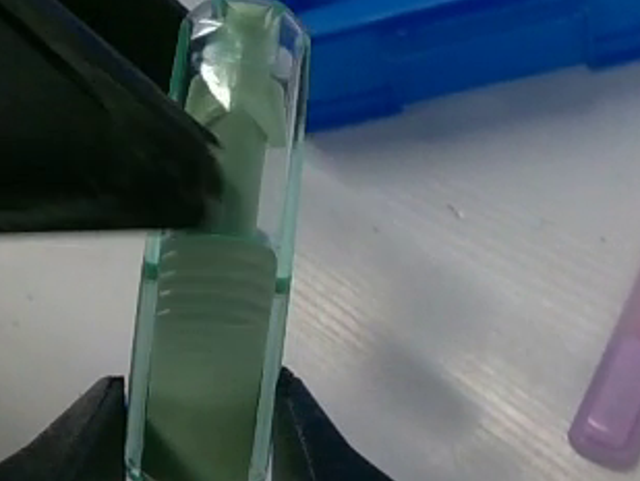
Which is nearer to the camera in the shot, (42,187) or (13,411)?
(42,187)

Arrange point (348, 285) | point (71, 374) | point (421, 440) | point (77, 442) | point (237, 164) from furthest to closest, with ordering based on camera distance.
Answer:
1. point (71, 374)
2. point (348, 285)
3. point (421, 440)
4. point (237, 164)
5. point (77, 442)

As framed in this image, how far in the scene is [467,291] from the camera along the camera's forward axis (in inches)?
13.61

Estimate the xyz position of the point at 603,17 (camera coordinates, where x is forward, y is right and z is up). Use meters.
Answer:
(0.334, 0.109, 0.086)

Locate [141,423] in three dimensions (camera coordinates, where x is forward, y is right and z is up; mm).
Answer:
(132, -30, -31)

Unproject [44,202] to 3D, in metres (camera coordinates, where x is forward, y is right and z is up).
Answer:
(0.105, -0.037, 0.005)

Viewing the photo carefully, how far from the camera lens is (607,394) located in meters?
0.30

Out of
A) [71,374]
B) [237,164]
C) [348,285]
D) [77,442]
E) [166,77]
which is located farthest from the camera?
[71,374]

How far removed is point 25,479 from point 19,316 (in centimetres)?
34.0

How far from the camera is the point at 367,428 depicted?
33.6 centimetres

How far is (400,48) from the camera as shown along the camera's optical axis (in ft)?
1.11

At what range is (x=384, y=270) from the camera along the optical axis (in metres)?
0.36

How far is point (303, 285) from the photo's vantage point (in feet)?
1.21

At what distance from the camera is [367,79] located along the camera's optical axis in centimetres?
35.8

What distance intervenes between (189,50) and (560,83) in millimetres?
275

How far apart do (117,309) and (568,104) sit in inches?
8.89

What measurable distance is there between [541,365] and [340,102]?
143 millimetres

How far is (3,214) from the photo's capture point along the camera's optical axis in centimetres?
10.5

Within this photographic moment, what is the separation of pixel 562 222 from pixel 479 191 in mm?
37

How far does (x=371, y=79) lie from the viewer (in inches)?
14.12

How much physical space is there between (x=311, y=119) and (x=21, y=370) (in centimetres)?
19.0

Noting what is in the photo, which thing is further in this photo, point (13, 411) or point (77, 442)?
point (13, 411)

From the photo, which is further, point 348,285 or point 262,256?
point 348,285
